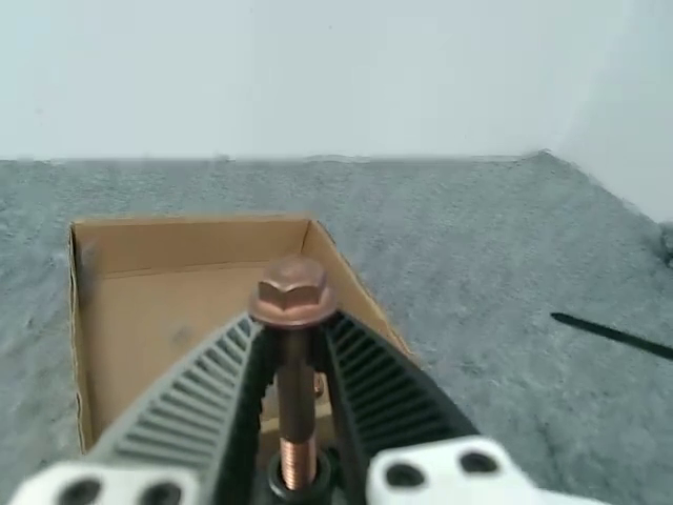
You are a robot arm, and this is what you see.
Q1. For this image, determine the depth of the spot at pixel (618, 441). In m, please. Answer in JSON.
A1. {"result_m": 0.320}

Q2. How far is the copper bolt near (292, 296) from me, looking through this camera (m)? Answer in JSON.
A2. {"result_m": 0.115}

Q3. Is it the spot at pixel (321, 80) or the spot at pixel (580, 104) that's farther from the camera? Answer in JSON.
A3. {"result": "spot at pixel (580, 104)"}

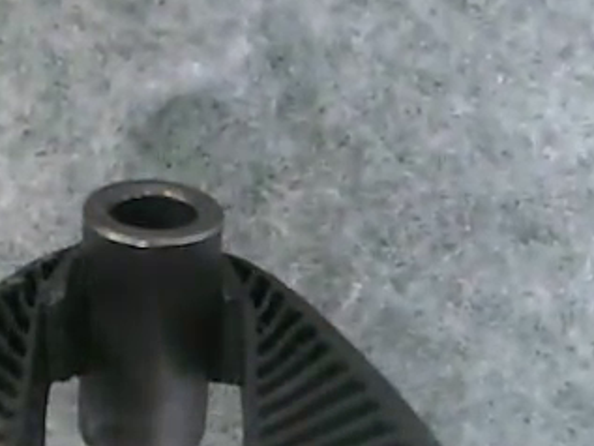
Q4. For this image, determine the depth of the spot at pixel (72, 100). In m, please. Answer in JSON.
A4. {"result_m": 0.140}

Q5. How far is the black sleeve near (147, 310) from me, looking through this camera (m)? Answer in JSON.
A5. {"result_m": 0.112}

Q6. Is it the spot at pixel (109, 413) or the spot at pixel (319, 184) that's farther from the camera? Answer in JSON.
A6. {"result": "spot at pixel (319, 184)"}

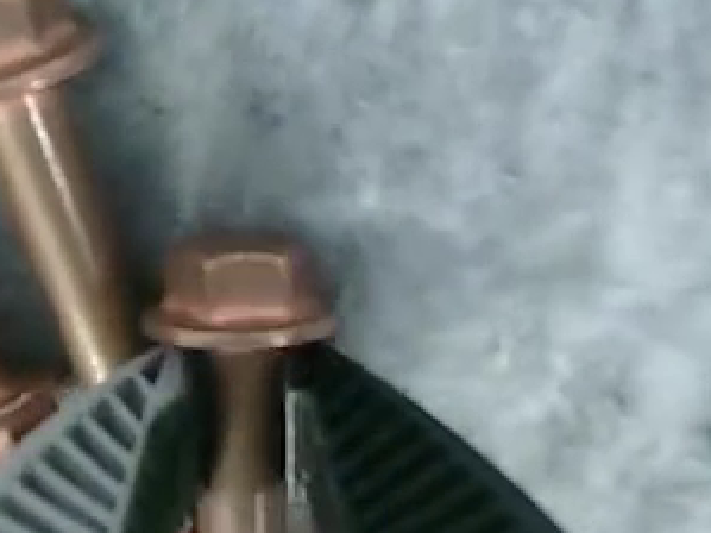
Q7. For this image, determine the depth of the copper bolt near (238, 386). In m, please. Answer in JSON.
A7. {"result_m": 0.118}

Q8. How far is the spot at pixel (329, 165) from me, looking through this camera (m)? Answer in JSON.
A8. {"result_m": 0.120}

